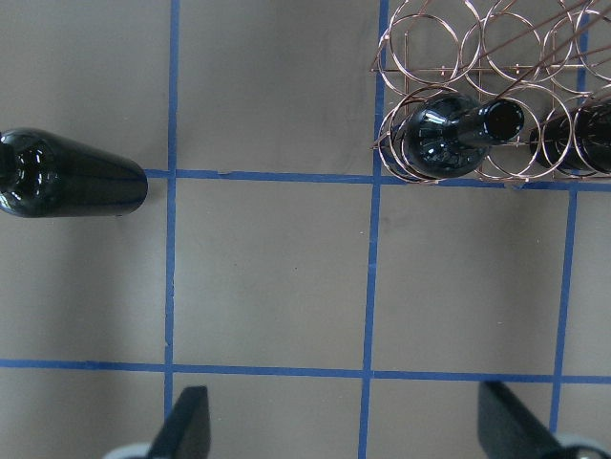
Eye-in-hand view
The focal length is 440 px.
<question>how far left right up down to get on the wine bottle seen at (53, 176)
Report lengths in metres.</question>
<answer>0.20 metres to the left / 0.08 metres up</answer>
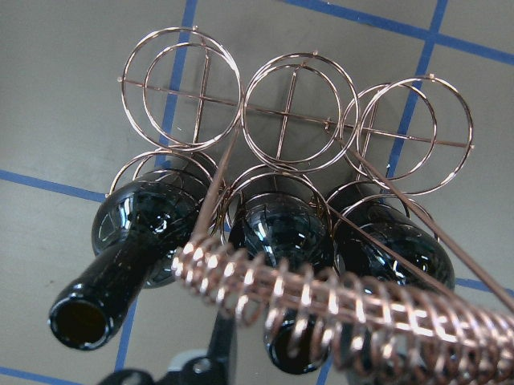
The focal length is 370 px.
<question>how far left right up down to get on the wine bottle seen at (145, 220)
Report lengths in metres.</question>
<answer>0.08 metres to the left / 0.04 metres up</answer>
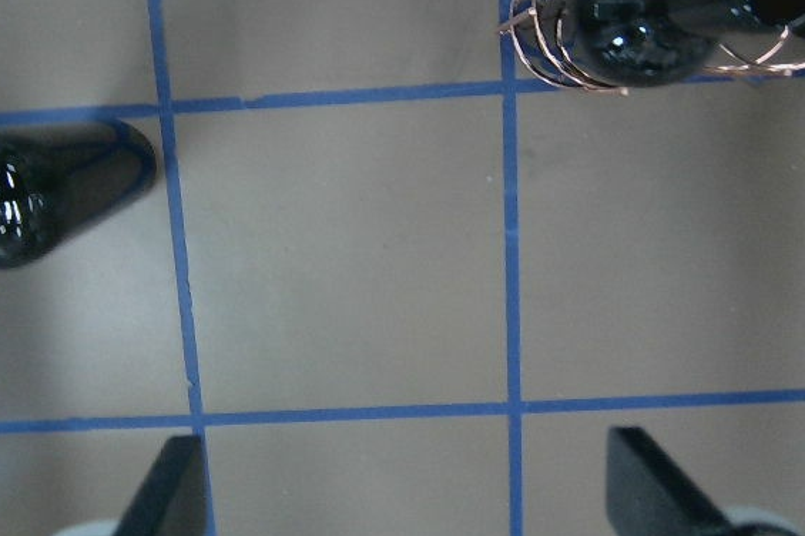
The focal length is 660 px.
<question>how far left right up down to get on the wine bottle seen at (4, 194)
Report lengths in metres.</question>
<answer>0.18 metres to the left / 0.05 metres up</answer>
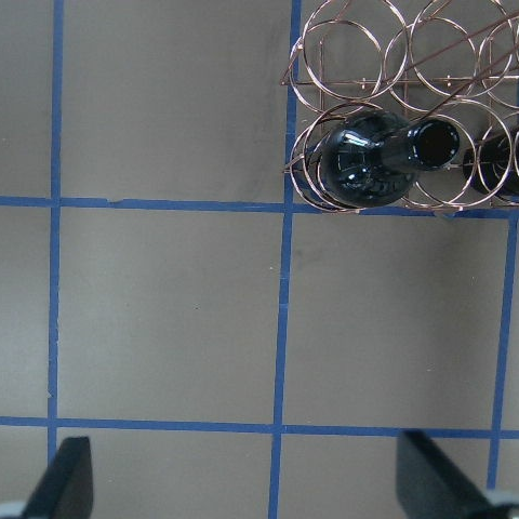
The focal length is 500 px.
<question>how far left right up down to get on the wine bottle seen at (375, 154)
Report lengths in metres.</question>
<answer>0.10 metres to the right / 0.11 metres up</answer>
